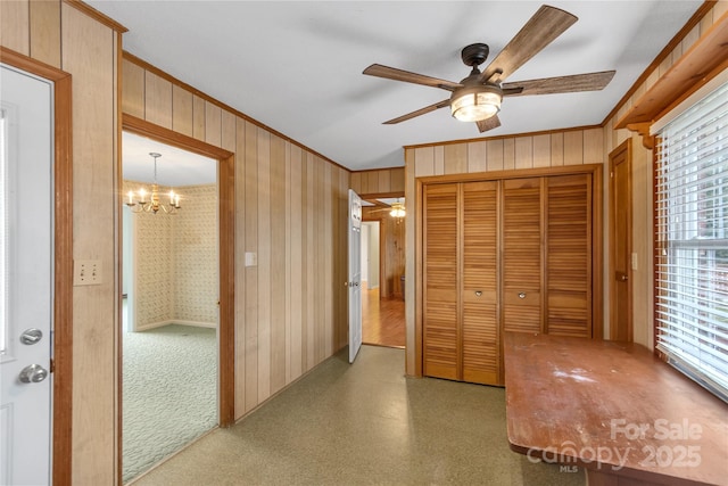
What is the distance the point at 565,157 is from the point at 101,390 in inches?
144

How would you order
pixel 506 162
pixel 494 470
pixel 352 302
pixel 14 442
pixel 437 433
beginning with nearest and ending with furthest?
1. pixel 14 442
2. pixel 494 470
3. pixel 437 433
4. pixel 506 162
5. pixel 352 302

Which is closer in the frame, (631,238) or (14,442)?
(14,442)

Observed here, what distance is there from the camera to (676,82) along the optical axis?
135 centimetres

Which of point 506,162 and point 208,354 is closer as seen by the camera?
point 506,162

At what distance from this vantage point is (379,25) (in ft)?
4.95

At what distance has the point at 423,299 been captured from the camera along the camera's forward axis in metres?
3.35

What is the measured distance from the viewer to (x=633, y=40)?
5.25 feet

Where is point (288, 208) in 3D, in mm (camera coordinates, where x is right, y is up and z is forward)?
(-750, 338, 3172)

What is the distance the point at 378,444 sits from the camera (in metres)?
2.24

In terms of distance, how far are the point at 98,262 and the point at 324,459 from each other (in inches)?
68.5

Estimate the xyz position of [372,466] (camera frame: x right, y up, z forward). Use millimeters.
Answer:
(54, -1409, 2023)

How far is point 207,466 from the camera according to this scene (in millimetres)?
2016

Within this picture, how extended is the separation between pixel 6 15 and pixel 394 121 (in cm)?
174

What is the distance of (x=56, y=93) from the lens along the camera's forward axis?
131cm

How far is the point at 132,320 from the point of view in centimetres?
504

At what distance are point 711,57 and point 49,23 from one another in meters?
2.56

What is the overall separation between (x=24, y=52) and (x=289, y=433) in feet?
8.29

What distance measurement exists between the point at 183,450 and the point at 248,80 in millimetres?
2473

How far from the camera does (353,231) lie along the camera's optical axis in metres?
4.02

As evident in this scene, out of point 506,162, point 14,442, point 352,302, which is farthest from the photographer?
point 352,302

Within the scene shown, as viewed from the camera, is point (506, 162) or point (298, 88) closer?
point (298, 88)

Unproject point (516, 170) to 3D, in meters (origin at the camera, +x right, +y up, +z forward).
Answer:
(1.45, 0.69, 3.03)
